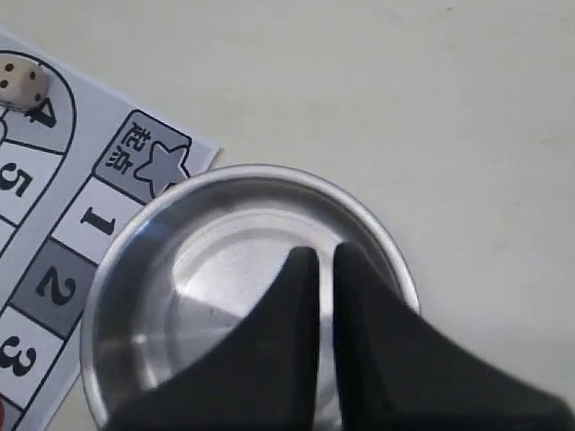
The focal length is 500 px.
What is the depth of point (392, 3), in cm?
35.6
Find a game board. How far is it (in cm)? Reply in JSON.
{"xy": [70, 168], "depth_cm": 33.7}
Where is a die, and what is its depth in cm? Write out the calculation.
Location: (12, 81)
Opposite edges: (4, 104), (24, 59)
Size in pixels = sqrt((24 - 4)^2 + (104 - 59)^2) = 49 px
Actual size ≈ 3.1 cm
Depth = focal length * actual size / size in pixels = 500 * 3.1 / 49 = 31.6 cm
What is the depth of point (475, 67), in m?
0.34
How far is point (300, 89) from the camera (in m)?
0.34
